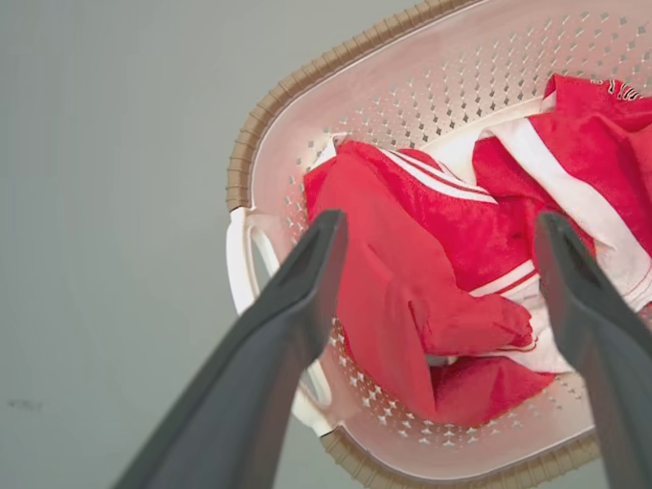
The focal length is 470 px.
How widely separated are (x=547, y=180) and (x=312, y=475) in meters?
0.288

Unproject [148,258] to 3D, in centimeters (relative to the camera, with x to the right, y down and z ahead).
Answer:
(-14.7, 1.1, 44.1)

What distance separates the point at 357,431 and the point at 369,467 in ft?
0.070

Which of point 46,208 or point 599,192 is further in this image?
point 46,208

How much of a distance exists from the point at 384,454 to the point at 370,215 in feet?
0.436

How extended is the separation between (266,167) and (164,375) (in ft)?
0.747

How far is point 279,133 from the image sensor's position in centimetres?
28.4

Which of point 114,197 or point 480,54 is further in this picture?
point 114,197

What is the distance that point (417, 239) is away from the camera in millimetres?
284

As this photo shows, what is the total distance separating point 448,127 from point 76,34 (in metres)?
0.376

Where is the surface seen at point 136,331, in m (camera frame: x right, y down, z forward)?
(-0.153, 0.071, 0.436)

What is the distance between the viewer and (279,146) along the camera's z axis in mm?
289

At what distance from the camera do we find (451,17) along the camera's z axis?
0.836ft

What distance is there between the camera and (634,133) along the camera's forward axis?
24.8 centimetres

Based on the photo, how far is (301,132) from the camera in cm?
29.9

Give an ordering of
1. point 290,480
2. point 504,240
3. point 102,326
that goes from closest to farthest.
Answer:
point 504,240 < point 290,480 < point 102,326

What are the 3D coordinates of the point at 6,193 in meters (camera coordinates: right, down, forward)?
(-0.285, -0.048, 0.482)

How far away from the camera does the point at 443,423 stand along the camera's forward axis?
27.7cm

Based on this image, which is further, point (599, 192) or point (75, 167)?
point (75, 167)

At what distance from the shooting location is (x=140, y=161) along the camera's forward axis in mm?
455

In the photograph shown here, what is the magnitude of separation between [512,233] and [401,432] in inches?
6.20

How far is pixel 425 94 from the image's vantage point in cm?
31.9

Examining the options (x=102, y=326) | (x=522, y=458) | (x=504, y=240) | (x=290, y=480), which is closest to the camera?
(x=522, y=458)
